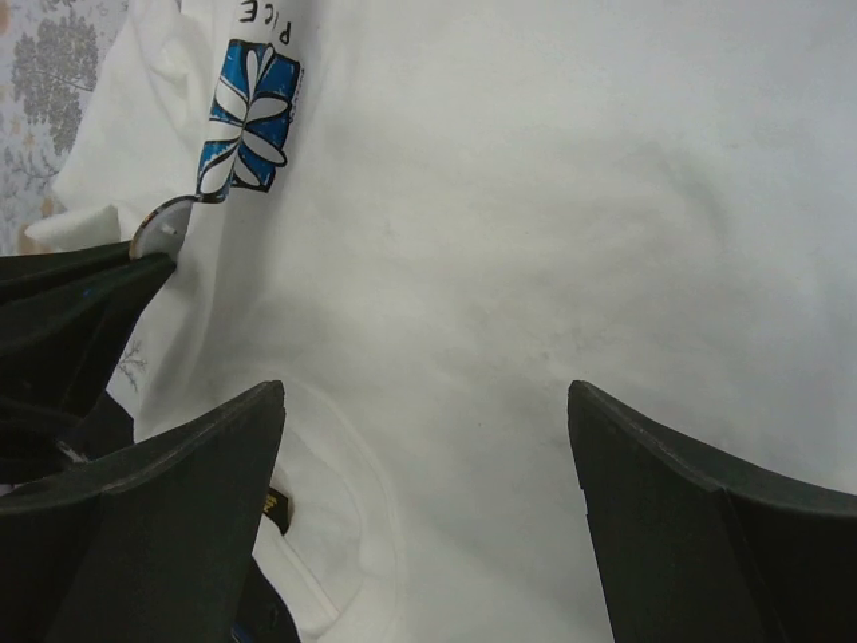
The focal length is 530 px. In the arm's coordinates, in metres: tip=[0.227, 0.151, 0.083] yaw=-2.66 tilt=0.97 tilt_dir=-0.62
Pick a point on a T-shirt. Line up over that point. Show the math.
T-shirt: pixel (472, 206)
Spot straight below the gripper: (520, 370)
Error right in the image ~ -0.022 m
Error up in the image ~ 0.064 m
Image right, in the arm's axes = (cos(yaw), sin(yaw)) = (cos(-2.66), sin(-2.66)) = (-0.886, -0.463)
Image up, in the arm's axes = (-sin(yaw), cos(yaw)) = (0.463, -0.886)
Move = error right * image right + error up * image up = -0.022 * (-0.886, -0.463) + 0.064 * (0.463, -0.886) = (0.049, -0.047) m
Target = tip + move = (0.227, 0.151) + (0.049, -0.047) = (0.276, 0.104) m
Length of the move = sqrt(0.049**2 + (-0.047)**2) = 0.068 m
Lined up already (within 0.02 m)? 0.068 >= 0.02, so no
